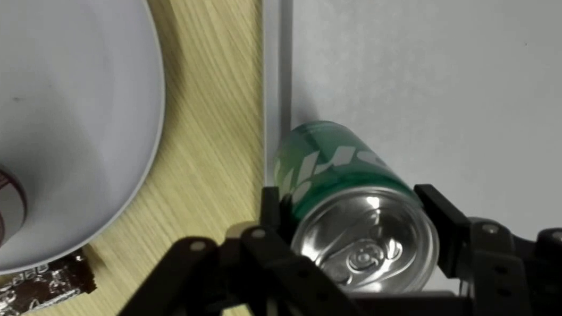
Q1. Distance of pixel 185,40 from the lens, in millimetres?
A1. 250 millimetres

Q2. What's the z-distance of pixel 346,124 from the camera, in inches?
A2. 11.0 inches

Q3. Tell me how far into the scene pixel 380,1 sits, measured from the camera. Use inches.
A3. 10.1 inches

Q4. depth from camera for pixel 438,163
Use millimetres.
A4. 297 millimetres

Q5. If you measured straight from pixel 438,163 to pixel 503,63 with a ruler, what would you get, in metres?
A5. 0.081 metres

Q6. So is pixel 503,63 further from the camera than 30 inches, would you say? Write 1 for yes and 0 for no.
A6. 0

